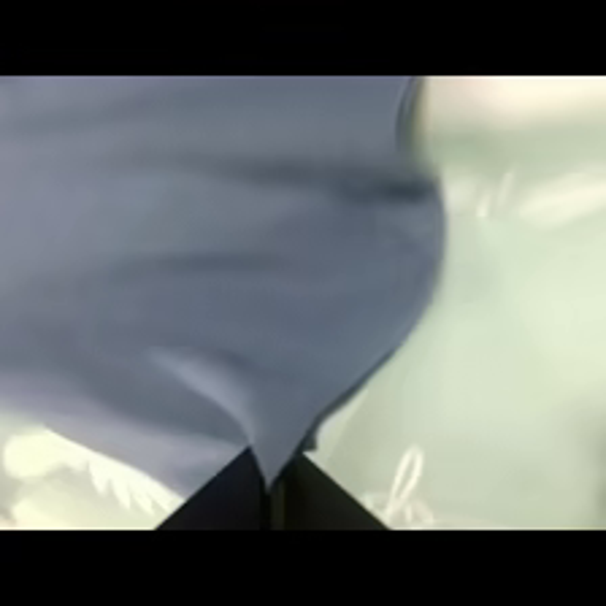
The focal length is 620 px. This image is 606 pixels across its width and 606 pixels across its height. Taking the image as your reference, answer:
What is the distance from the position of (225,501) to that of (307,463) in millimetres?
35

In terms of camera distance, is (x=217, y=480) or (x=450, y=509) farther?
(x=450, y=509)

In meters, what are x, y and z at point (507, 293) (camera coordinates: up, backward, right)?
(0.013, -0.192, 0.075)

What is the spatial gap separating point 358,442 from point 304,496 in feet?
0.382

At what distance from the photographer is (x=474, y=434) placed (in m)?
0.227

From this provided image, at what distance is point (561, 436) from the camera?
20.7 centimetres

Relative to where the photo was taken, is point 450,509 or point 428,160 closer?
point 428,160

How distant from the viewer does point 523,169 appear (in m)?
0.171

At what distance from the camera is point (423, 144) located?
0.597ft

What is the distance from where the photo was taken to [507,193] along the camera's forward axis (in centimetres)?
17.7

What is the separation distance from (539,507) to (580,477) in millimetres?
23

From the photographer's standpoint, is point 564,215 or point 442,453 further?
point 442,453

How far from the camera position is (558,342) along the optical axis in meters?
0.191

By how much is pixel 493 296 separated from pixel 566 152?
0.048 meters

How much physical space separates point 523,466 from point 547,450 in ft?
0.042

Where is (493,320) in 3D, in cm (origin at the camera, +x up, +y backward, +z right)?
(0.5, -19.9, 7.4)

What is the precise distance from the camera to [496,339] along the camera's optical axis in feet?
0.664

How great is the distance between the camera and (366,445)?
0.259 meters

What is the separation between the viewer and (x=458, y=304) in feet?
0.668

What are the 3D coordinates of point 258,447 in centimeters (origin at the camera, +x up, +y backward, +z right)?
(-3.4, -18.7, -0.1)
